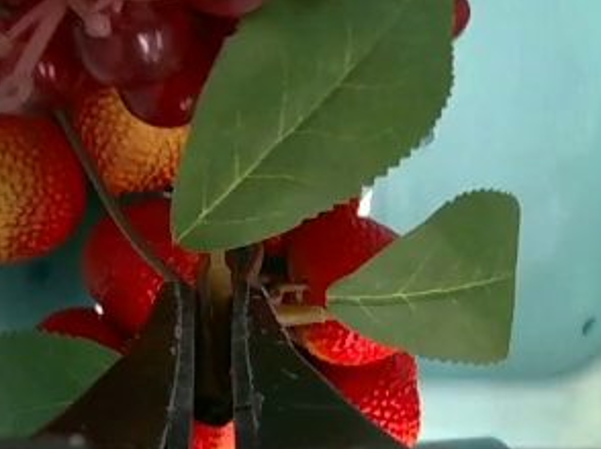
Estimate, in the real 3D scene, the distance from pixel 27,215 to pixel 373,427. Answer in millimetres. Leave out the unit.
122
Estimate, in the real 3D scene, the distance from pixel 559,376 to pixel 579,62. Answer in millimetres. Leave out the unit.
137
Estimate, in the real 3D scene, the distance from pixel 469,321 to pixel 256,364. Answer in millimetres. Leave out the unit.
68
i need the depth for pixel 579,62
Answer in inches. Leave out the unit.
11.7
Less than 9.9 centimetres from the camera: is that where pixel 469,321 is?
nope
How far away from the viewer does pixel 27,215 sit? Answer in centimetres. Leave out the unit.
18.2
